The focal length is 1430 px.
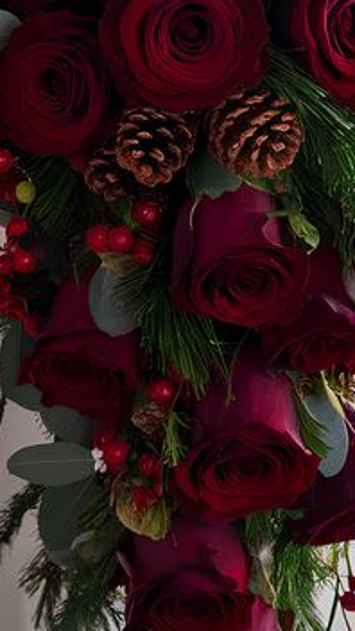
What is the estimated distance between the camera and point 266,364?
73 centimetres

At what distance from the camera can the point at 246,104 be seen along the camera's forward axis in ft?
2.24

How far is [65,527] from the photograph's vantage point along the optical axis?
775mm

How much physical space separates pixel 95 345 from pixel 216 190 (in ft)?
0.33

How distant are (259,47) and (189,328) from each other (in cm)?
14

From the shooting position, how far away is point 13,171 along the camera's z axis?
0.75 metres

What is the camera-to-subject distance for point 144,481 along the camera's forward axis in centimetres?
74

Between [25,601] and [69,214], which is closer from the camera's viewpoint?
[69,214]

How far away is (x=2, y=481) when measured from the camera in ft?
3.33

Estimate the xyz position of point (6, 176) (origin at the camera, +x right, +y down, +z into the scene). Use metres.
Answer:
(-0.09, -0.07, 0.75)

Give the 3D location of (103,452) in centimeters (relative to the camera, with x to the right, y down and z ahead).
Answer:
(-4, 7, 74)

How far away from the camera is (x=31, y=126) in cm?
69

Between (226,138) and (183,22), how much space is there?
0.06 m

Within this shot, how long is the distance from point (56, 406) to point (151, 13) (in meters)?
0.22

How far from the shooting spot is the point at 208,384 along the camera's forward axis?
72cm

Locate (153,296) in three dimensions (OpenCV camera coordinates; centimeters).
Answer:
(-1, -1, 72)

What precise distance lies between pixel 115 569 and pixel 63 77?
0.94ft

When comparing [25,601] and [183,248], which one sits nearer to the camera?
[183,248]

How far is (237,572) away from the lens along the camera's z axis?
0.74m

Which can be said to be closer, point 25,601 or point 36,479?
point 36,479

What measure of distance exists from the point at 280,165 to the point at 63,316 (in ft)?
0.46
